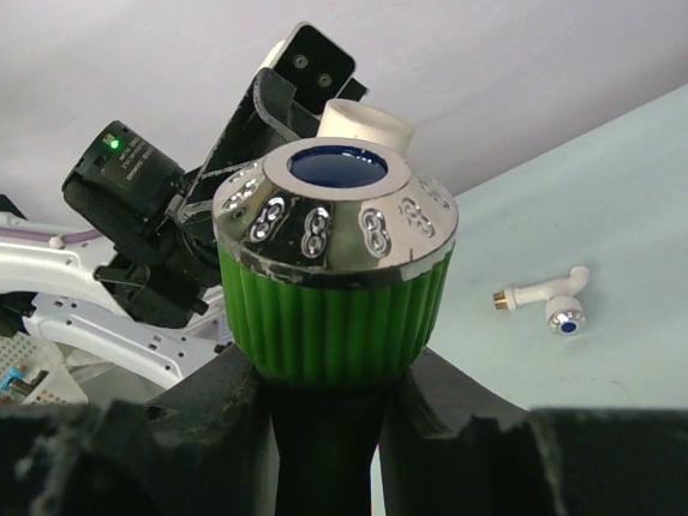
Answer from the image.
The surface at (323,405) and the surface at (408,76) are 0.687 m apart.
Between the surface at (307,76) and the surface at (360,322), the one closer to the camera is the surface at (360,322).
Of the surface at (362,269) and the surface at (644,132), the shallower in depth is the surface at (362,269).
The camera is separated from the surface at (45,259) by 0.411 m.
The distance from the surface at (360,322) to the surface at (644,132) is 0.783 m.
